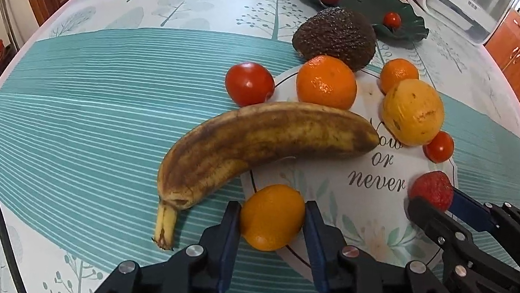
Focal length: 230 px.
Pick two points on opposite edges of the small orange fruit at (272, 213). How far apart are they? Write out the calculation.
True span ≈ 3.4 cm
Endpoints: (272, 184), (272, 251)
Span in the image = 251 − 184 = 67 px
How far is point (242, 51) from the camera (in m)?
0.197
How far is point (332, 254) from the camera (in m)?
0.077
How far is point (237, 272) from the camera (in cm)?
11.4
